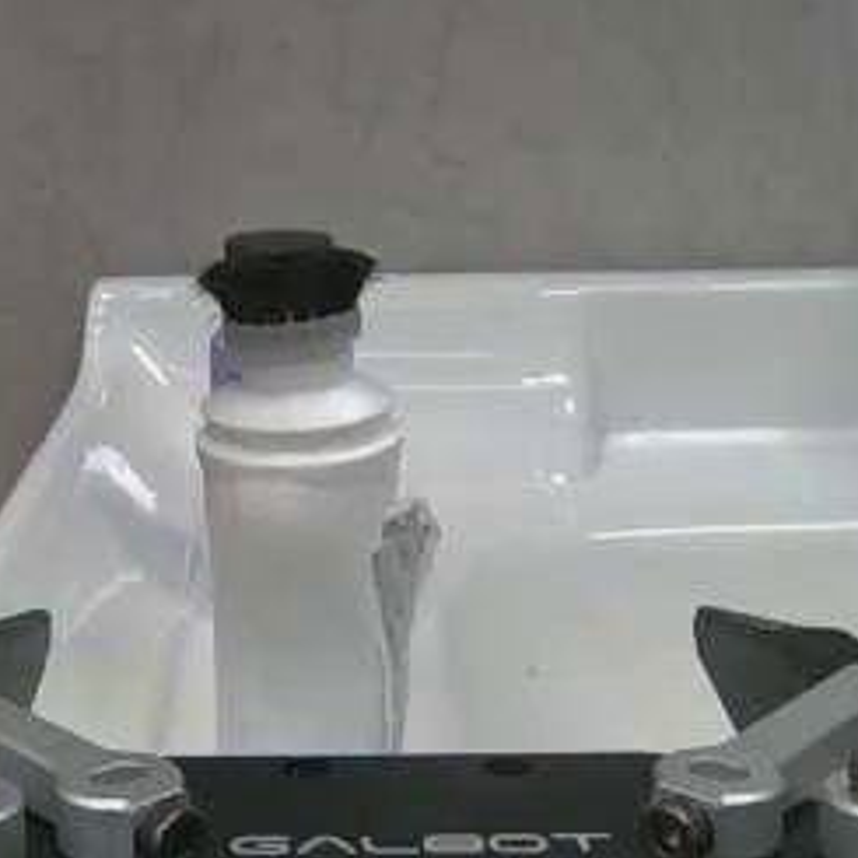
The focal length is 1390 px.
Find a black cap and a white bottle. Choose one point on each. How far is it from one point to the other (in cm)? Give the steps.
Black cap: at (271, 274), depth: about 24.9 cm
White bottle: at (302, 432), depth: about 24.7 cm
Difference across the image: about 2.9 cm
Depth difference = 24.9 - 24.7 = 0.2 cm
Straight-line distance = sqrt(difference across the image^2 + depth difference^2) = sqrt(2.9^2 + 0.2^2) = 2.9 cm
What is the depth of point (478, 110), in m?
0.598
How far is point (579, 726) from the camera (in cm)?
48.4
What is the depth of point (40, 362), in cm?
62.6
